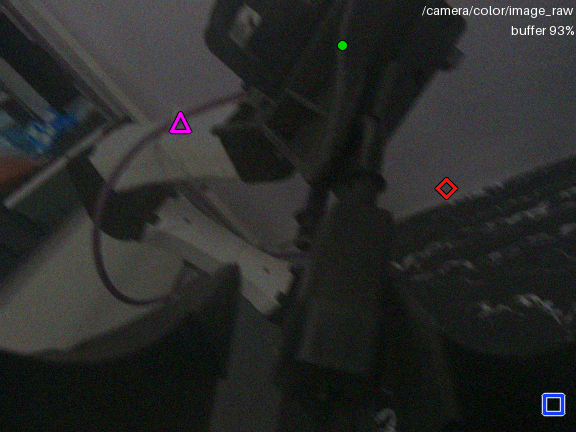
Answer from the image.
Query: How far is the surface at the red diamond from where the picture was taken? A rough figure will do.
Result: About 72 cm from the camera.
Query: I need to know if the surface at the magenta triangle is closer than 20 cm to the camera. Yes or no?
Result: No.
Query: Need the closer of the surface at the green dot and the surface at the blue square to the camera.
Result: The surface at the blue square, it seems.
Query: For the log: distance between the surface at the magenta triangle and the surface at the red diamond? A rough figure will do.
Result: I get 53 cm.
